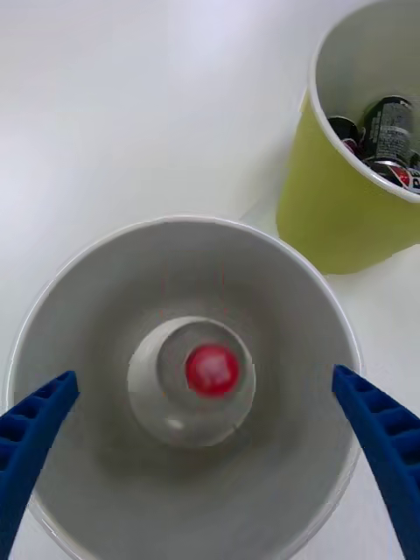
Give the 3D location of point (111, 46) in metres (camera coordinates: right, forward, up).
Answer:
(-0.153, 0.535, 0.369)

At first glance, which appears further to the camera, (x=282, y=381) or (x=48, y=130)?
(x=48, y=130)

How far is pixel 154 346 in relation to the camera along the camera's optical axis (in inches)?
15.63

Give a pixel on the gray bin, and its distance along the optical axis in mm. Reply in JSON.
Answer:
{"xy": [87, 306], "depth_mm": 258}

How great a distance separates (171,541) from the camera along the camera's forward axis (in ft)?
0.687

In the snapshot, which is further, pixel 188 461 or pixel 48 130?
pixel 48 130

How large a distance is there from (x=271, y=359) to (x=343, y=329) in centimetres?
13.8

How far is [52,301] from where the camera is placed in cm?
21.5

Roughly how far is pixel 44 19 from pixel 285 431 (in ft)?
2.272

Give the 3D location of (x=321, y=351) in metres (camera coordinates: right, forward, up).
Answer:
(0.080, 0.243, -0.049)

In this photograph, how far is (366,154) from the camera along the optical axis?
1.101 ft

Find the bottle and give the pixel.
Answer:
(192, 381)

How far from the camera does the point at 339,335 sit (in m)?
0.218

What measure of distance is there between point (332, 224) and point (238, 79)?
1.090 feet

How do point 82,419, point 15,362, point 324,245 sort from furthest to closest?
point 324,245 > point 82,419 > point 15,362

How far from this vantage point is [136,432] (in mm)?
352

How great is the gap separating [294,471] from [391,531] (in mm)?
239

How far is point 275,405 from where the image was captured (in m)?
0.325

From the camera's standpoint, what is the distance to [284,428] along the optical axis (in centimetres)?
28.8

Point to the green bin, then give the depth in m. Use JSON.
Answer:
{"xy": [337, 218], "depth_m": 0.303}
